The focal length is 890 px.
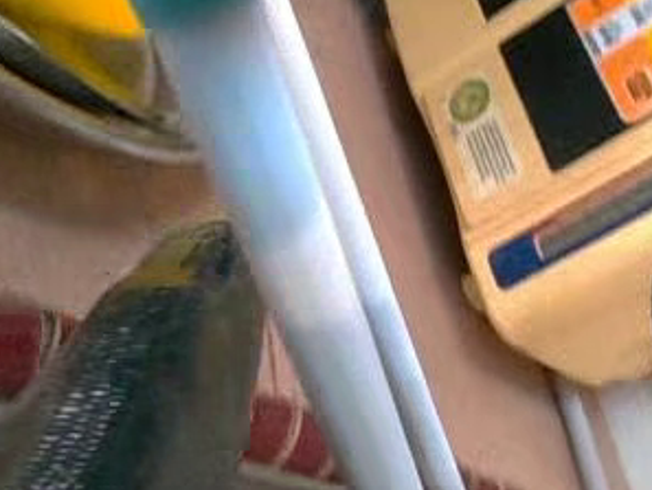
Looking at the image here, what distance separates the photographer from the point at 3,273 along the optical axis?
0.184 metres

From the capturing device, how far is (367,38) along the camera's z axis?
1.440 ft

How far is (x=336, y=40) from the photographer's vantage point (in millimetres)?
411

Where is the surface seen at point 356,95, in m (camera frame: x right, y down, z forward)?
(0.015, -0.067, 0.393)

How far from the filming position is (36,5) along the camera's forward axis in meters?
0.190

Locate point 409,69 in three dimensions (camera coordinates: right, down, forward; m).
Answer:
(0.039, -0.081, 0.399)

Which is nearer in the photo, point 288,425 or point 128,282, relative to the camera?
point 128,282

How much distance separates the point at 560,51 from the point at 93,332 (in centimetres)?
30.9

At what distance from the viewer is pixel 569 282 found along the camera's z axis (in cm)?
32.2

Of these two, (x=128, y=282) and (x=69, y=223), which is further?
(x=69, y=223)

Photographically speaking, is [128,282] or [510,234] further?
[510,234]

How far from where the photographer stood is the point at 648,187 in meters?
0.309

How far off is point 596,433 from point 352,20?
0.237 metres

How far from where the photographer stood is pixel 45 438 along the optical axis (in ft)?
0.211

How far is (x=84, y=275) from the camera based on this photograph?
0.665ft

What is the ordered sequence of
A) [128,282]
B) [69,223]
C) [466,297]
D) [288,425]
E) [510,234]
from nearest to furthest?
[128,282] → [69,223] → [288,425] → [510,234] → [466,297]

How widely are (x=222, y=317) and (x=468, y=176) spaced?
0.285 metres

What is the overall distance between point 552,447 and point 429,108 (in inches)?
6.23

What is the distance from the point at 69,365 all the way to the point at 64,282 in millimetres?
131

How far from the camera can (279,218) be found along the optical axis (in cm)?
7.0

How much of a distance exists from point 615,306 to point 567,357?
37 millimetres

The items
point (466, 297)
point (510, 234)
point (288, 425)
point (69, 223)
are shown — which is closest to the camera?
point (69, 223)

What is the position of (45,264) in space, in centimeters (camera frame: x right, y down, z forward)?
(-6.0, 0.4, 19.4)
